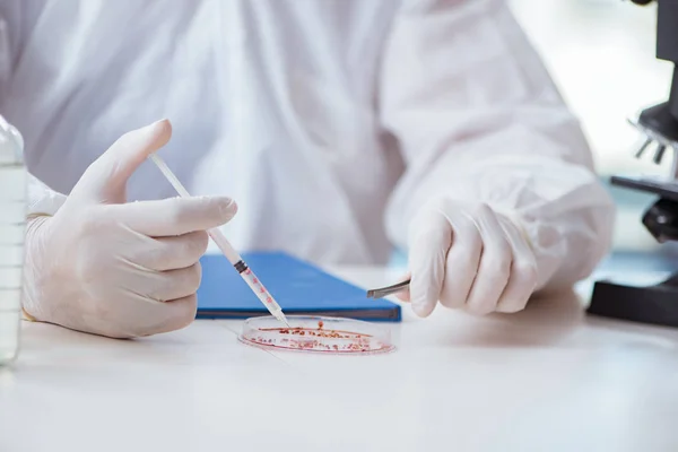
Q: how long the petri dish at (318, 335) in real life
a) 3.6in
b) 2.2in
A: a
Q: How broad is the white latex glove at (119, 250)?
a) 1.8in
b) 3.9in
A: b
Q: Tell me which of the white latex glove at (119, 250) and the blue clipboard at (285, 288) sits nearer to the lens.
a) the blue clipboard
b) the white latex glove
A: b
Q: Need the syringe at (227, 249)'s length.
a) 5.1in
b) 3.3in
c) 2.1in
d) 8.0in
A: a
